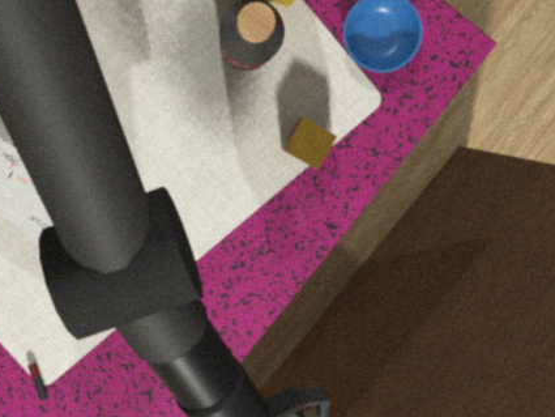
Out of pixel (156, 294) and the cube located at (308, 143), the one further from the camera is the cube located at (308, 143).
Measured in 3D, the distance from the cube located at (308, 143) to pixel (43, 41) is 19in.
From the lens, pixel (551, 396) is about 34in away.
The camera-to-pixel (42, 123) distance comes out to 15in.
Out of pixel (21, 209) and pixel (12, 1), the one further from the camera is pixel (21, 209).
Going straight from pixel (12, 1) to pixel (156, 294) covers 8in.
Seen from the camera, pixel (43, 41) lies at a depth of 14in.
